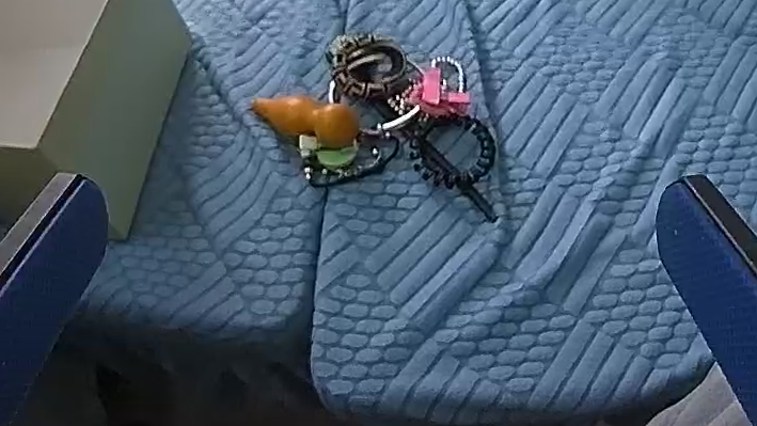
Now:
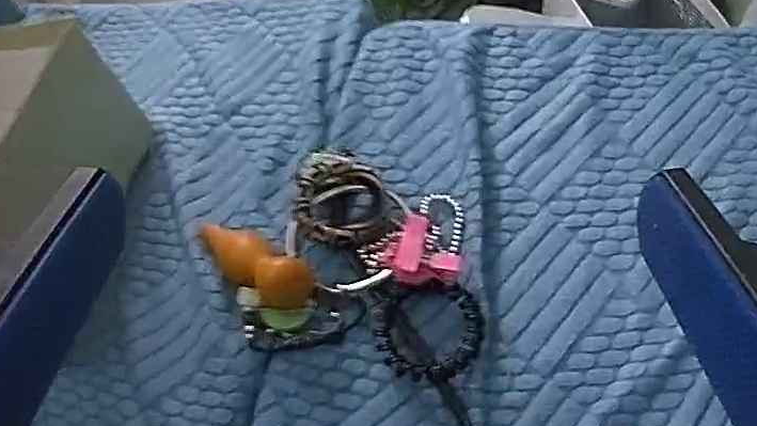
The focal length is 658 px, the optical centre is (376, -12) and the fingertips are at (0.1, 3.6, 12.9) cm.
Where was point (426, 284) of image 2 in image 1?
[446, 117]
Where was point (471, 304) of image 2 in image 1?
[482, 130]
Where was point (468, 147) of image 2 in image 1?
[460, 22]
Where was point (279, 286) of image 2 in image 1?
[334, 128]
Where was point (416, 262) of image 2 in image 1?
[438, 98]
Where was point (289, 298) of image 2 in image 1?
[342, 137]
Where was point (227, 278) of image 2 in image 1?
[283, 134]
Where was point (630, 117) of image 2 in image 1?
out of view
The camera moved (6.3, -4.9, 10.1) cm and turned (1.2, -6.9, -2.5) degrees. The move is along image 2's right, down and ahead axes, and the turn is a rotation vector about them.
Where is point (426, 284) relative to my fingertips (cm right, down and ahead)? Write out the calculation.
Match in image 1: (446, 117)
Lens distortion: too large to triangulate
Estimated depth ~ 29.1 cm
Right of the camera ~ 2.4 cm
Down from the camera ~ 14.1 cm
Offset = (right, down, depth) - fingertips = (2.4, 14.1, 29.1) - (0.1, 3.6, 12.9) = (2.3, 10.5, 16.2) cm
Between the fingers? no
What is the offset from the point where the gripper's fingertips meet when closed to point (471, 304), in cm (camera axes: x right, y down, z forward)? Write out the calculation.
Match in image 1: (482, 130)
Lens distortion: too large to triangulate
Estimated depth ~ 28.0 cm
Right of the camera ~ 4.4 cm
Down from the camera ~ 14.8 cm
Offset = (right, down, depth) - fingertips = (4.4, 14.8, 28.0) - (0.1, 3.6, 12.9) = (4.3, 11.2, 15.1) cm
Between the fingers? no
